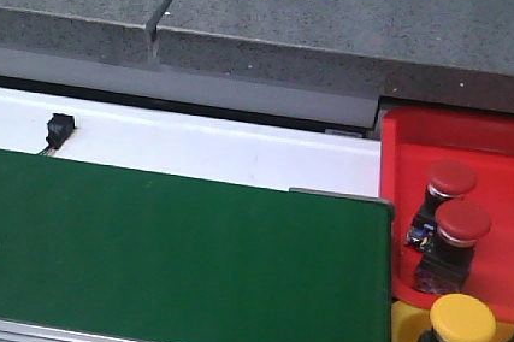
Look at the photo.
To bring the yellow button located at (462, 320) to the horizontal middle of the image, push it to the left.
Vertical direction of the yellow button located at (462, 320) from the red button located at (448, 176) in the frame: down
